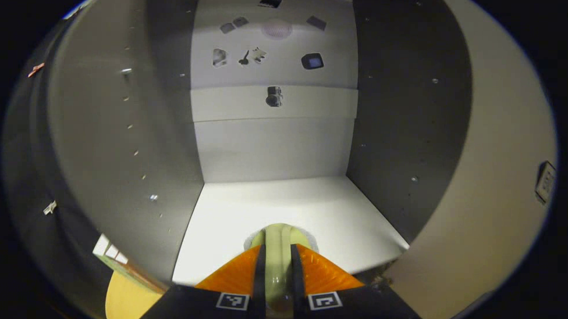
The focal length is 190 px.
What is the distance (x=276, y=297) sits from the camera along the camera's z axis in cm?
7.9

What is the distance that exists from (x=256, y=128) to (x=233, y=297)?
14.01 inches

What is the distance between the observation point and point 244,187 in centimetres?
41.4

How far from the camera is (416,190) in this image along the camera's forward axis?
0.737 feet

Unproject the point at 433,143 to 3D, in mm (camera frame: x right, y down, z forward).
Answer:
(200, -24, 190)

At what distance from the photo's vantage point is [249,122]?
374 millimetres

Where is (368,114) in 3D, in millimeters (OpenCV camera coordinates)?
(177, -107, 353)

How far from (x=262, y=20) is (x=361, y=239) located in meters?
0.498

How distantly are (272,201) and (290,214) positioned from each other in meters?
0.056

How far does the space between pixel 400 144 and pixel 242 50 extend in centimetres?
34.9

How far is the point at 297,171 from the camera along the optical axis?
0.451m

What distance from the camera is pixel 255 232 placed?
0.921 feet

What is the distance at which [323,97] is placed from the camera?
1.223 feet

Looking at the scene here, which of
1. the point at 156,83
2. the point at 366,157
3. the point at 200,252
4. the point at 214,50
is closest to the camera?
the point at 156,83

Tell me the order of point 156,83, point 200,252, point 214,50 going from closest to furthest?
point 156,83 < point 200,252 < point 214,50

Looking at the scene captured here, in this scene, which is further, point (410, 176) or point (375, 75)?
point (375, 75)

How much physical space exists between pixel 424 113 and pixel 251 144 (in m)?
0.336

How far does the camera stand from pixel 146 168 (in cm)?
17.4

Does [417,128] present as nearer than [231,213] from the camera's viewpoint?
Yes

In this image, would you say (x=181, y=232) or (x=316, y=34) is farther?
(x=316, y=34)

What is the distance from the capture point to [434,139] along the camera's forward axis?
186mm

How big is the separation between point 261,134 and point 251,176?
0.397 ft

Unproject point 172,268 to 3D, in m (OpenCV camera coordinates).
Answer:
(-0.153, 0.174, 0.182)
